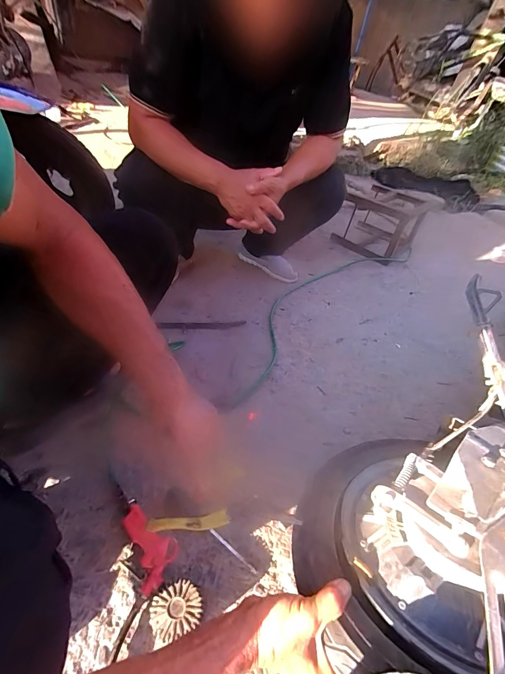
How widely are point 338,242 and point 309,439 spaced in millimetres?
1081

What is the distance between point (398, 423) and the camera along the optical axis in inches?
29.77

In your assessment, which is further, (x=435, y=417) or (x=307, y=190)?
(x=307, y=190)

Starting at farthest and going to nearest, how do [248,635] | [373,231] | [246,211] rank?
[373,231] → [246,211] → [248,635]

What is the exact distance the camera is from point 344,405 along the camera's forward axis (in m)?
0.779

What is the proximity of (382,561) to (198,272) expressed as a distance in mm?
987

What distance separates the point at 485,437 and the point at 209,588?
0.452 meters

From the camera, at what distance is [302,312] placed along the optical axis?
105.6 cm

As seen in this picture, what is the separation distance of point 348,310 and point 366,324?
7.9 centimetres

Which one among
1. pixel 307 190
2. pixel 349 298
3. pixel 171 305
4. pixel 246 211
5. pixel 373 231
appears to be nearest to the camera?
pixel 246 211

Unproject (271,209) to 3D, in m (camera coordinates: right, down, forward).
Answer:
(0.044, -0.295, 0.759)

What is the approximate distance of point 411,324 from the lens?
1089 mm

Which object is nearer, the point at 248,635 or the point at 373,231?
the point at 248,635

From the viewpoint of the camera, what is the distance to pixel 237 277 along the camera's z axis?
1193 mm

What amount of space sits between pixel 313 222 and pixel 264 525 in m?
0.824

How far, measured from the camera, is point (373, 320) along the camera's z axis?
3.551 feet

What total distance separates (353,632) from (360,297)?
1.017m

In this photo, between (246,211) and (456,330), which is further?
(456,330)

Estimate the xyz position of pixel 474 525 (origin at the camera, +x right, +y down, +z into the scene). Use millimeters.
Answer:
(233, 198, 329)

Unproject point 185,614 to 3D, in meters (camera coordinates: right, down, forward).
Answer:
(-0.093, 0.382, 0.415)

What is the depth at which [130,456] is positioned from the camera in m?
0.604

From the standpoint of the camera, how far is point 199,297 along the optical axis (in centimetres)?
105.6

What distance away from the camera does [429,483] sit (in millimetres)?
402
